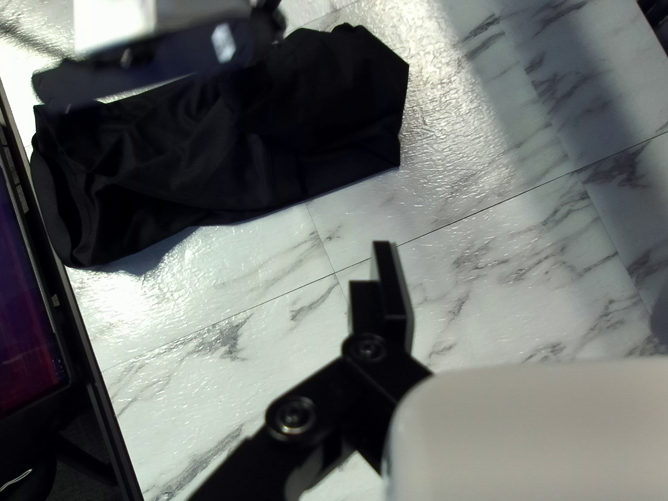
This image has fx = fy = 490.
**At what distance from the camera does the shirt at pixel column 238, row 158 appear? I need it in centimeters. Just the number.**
57.1

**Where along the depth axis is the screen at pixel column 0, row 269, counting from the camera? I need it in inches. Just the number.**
24.8

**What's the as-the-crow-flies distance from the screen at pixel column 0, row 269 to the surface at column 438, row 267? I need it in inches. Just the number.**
22.0

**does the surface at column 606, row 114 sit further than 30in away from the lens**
No.

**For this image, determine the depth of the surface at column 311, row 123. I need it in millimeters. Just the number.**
578

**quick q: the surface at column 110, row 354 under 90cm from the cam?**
Yes.

